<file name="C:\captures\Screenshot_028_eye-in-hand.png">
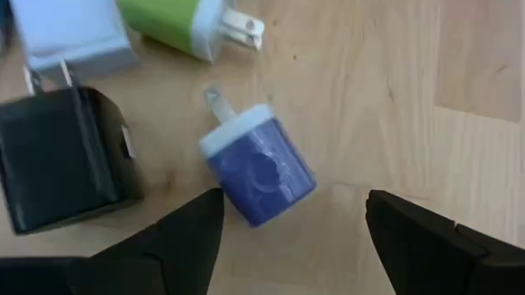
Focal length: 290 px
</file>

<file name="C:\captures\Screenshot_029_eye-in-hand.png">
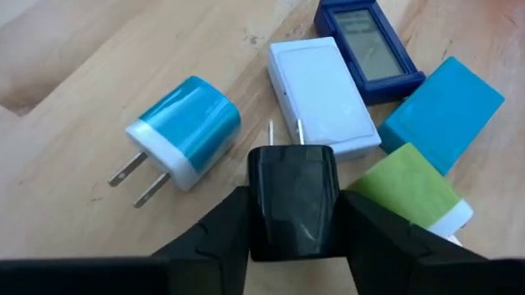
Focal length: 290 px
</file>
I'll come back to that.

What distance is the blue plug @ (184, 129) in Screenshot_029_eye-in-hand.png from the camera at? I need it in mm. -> It's 103 millimeters away.
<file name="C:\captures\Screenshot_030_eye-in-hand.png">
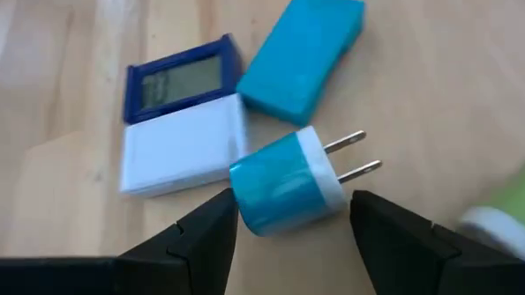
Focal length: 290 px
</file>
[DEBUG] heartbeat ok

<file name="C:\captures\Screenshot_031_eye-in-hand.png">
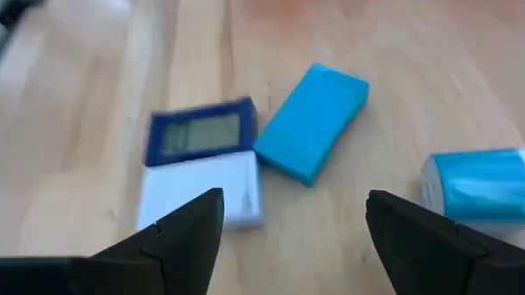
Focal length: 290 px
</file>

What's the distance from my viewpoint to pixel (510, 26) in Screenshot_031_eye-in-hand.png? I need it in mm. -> Maybe 166 millimeters.
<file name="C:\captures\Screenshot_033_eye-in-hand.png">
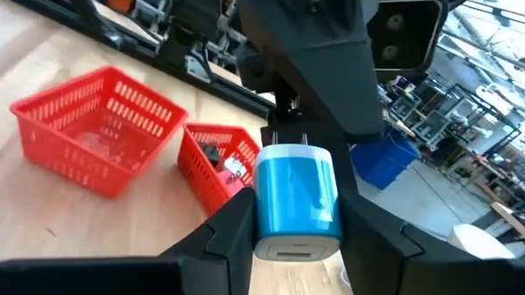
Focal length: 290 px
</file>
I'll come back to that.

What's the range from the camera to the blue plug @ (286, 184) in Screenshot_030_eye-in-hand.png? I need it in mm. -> Depth: 95 millimeters.
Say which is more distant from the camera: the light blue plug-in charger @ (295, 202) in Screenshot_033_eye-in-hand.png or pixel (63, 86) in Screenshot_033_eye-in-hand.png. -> Pixel (63, 86) in Screenshot_033_eye-in-hand.png, by depth.
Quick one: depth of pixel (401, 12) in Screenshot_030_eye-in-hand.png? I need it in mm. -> I'd say 139 millimeters.
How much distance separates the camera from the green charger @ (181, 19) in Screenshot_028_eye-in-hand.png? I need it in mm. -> Close to 102 millimeters.
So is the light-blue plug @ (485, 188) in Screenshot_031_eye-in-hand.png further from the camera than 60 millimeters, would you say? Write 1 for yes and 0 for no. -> 1
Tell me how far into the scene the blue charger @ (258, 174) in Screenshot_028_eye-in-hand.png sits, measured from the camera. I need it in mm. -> Roughly 92 millimeters.
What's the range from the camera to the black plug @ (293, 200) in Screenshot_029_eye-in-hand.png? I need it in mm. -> 92 millimeters or so.
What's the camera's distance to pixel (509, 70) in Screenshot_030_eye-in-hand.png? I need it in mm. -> The depth is 113 millimeters.
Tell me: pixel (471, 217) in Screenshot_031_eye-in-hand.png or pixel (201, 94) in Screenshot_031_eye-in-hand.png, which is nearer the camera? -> Pixel (471, 217) in Screenshot_031_eye-in-hand.png sits closer.
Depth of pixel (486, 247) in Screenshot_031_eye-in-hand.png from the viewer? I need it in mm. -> 60 millimeters.
